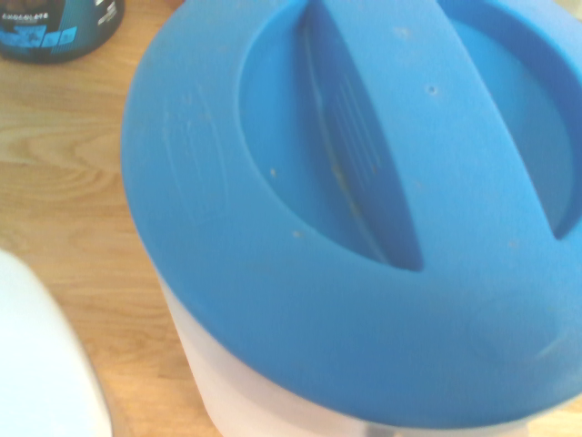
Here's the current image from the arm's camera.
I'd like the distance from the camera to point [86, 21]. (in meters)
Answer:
Around 0.448 metres
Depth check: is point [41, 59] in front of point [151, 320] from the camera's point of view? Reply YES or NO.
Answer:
NO
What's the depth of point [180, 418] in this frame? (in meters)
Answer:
Around 0.341 metres
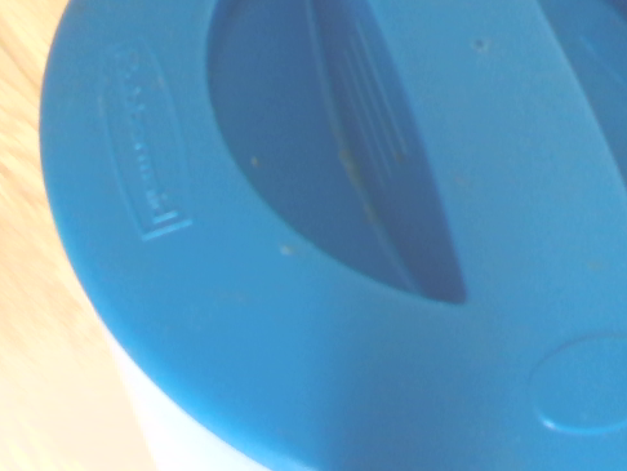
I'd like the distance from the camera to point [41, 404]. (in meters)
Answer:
Around 0.396 metres
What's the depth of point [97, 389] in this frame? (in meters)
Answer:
Around 0.399 metres
